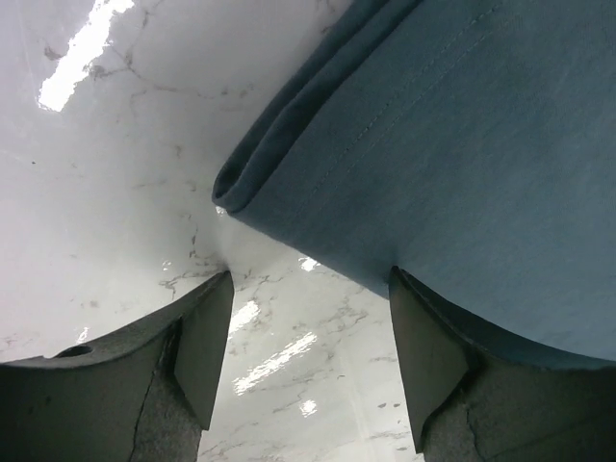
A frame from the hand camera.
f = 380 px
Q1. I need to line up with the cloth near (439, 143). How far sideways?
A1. Best guess: 4 centimetres to the right.

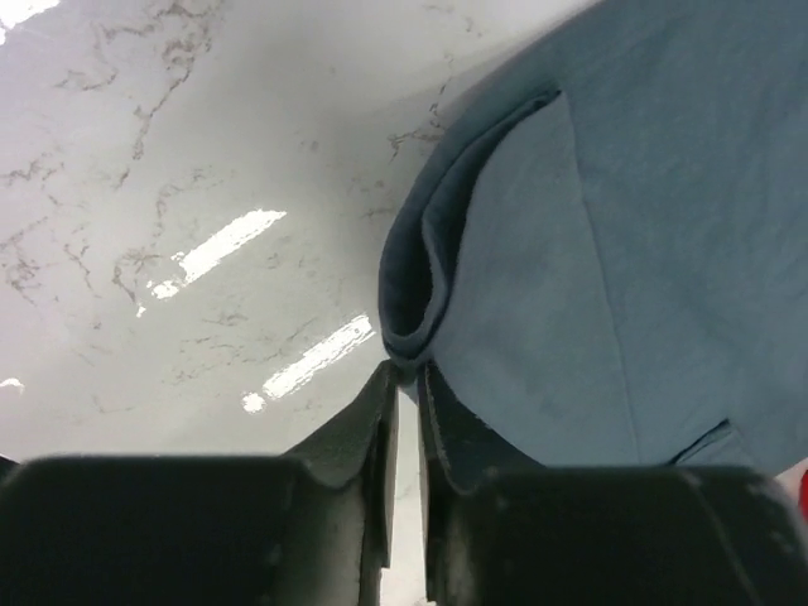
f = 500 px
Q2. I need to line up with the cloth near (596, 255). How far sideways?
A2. Best guess: 10 centimetres to the right.

